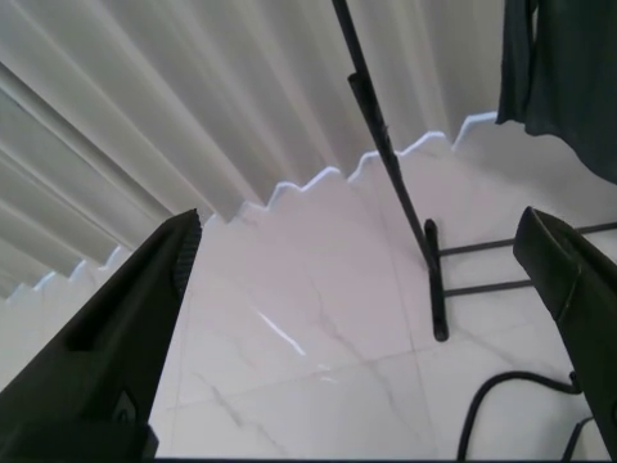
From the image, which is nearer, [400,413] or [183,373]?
[400,413]

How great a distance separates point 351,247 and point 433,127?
21.90 inches

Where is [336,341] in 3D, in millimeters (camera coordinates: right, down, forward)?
(87, 335, 1265)

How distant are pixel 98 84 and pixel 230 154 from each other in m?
0.465

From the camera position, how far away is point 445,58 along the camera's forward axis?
1315mm

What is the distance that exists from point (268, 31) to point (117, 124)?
0.580m

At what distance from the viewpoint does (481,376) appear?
1042mm

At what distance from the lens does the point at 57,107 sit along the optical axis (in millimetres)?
1309

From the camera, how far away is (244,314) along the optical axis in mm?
1459

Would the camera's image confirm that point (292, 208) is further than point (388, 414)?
Yes

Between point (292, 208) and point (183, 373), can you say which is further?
point (292, 208)

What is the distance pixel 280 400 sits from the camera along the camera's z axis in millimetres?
1227

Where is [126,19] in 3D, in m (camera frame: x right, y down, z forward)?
(-0.491, -0.574, 1.143)

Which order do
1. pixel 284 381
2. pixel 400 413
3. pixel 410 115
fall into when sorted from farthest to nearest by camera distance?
pixel 410 115, pixel 284 381, pixel 400 413

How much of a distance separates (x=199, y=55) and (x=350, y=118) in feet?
1.802

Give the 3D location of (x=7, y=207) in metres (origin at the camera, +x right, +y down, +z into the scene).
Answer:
(-1.153, -0.091, 1.631)

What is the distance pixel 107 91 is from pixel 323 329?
38.74 inches

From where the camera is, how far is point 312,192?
5.442 ft

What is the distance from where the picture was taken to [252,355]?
1.355m

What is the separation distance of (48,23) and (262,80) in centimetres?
59.1

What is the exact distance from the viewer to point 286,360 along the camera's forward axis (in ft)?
4.248

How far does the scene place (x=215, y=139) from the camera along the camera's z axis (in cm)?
146.2

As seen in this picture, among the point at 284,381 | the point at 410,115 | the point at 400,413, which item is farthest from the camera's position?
the point at 410,115
